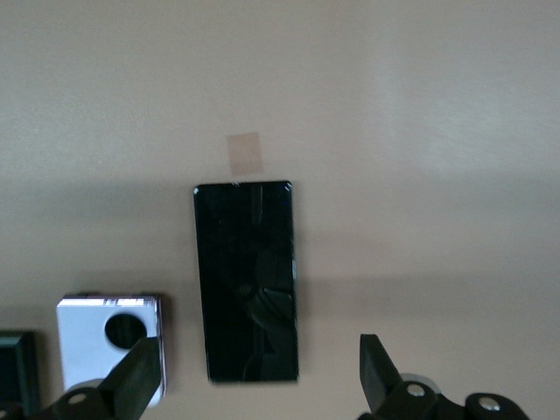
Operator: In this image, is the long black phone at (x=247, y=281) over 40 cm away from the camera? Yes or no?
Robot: No
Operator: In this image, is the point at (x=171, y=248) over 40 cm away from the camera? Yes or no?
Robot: No
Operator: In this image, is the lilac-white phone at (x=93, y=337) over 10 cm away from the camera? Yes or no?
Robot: Yes
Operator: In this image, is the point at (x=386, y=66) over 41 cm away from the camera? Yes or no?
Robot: No
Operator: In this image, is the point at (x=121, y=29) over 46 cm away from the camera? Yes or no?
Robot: No
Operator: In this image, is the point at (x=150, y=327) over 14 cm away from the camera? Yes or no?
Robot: Yes
